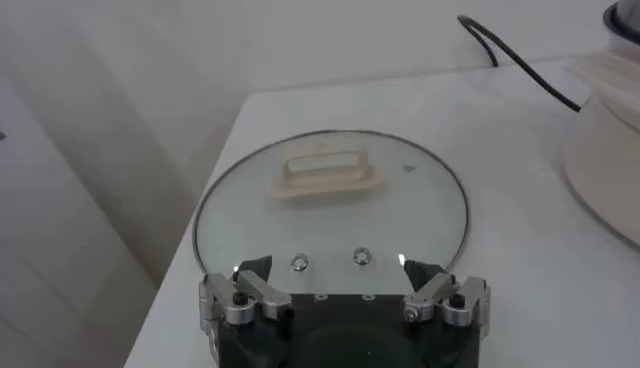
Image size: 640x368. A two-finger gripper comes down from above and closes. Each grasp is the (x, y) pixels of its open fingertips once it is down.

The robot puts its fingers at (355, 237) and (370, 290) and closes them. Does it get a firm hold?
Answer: Yes

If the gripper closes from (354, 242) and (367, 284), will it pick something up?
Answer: Yes

